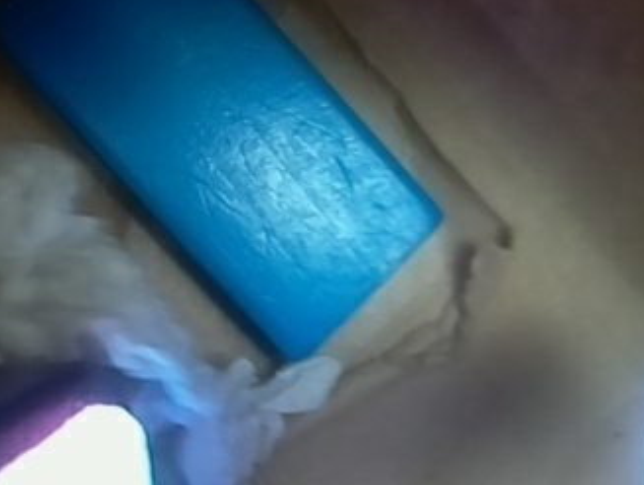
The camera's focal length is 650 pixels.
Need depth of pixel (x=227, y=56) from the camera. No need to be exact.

9 centimeters

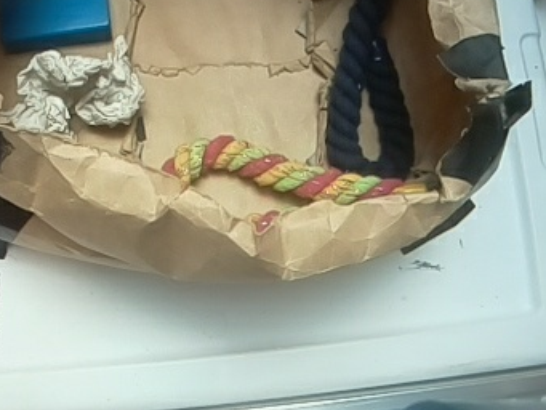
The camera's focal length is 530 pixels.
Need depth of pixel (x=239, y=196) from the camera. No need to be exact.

30 centimeters

